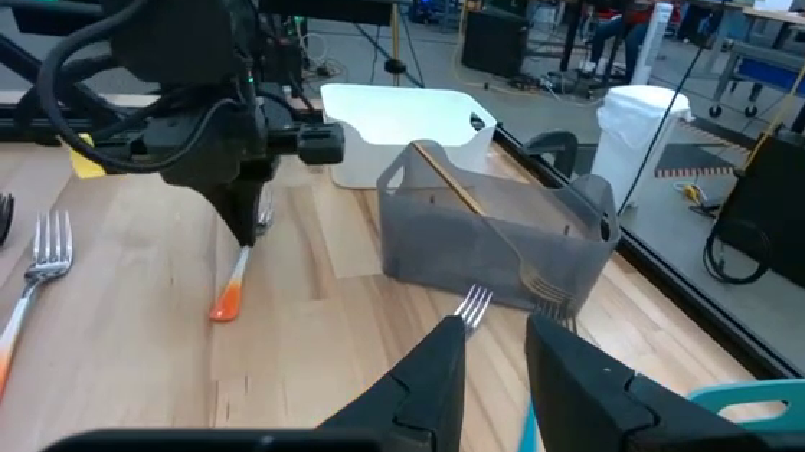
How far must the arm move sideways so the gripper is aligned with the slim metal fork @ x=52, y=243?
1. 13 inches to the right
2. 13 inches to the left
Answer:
2
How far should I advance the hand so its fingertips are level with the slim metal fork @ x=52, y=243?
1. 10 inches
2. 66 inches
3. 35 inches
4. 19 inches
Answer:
1
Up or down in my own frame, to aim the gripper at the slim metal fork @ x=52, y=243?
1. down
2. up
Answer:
1
